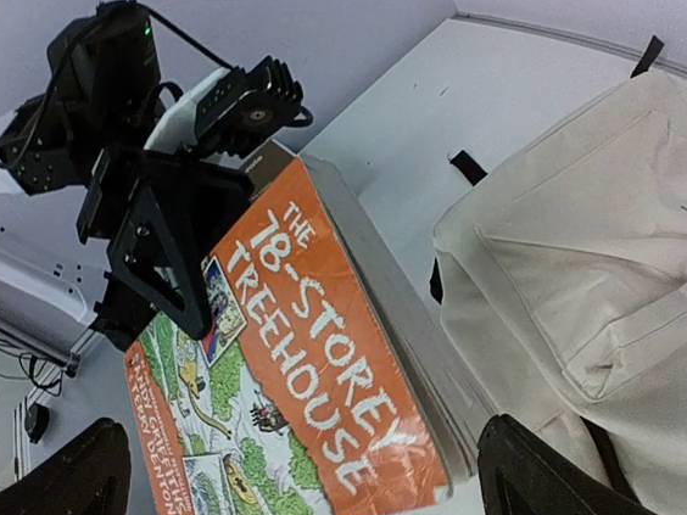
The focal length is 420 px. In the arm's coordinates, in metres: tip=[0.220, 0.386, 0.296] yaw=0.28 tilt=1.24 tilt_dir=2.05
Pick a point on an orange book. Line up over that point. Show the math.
Orange book: at (285, 418)
Going straight down, the gripper lands at: (371, 461)
Error right in the picture ≈ -0.035 m
Error up in the picture ≈ 0.020 m
Picture right, in the arm's axes = (cos(yaw), sin(yaw)) = (cos(0.28), sin(0.28)) = (0.961, 0.276)
Picture up, in the arm's axes = (-sin(yaw), cos(yaw)) = (-0.276, 0.961)
Move = error right * picture right + error up * picture up = -0.035 * (0.961, 0.276) + 0.020 * (-0.276, 0.961) = (-0.039, 0.010) m
New position = tip + move = (0.220, 0.386) + (-0.039, 0.010) = (0.181, 0.396) m
Distance to move = sqrt((-0.039)^2 + 0.010^2) = 0.040 m
Lined up before the move (within 0.02 m)? 0.040 >= 0.02, so no
